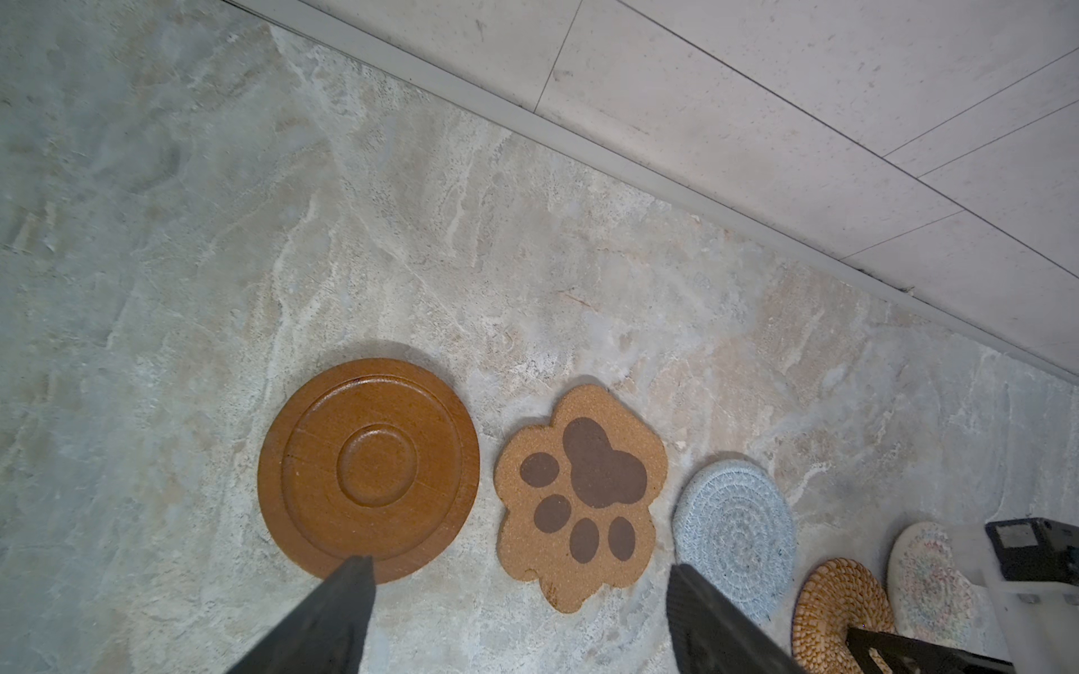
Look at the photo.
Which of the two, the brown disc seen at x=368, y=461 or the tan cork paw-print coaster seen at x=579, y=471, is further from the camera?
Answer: the tan cork paw-print coaster
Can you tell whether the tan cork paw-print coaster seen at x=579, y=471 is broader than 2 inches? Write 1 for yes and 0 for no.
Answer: 1
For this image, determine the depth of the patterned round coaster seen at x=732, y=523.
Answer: approximately 10.6 inches
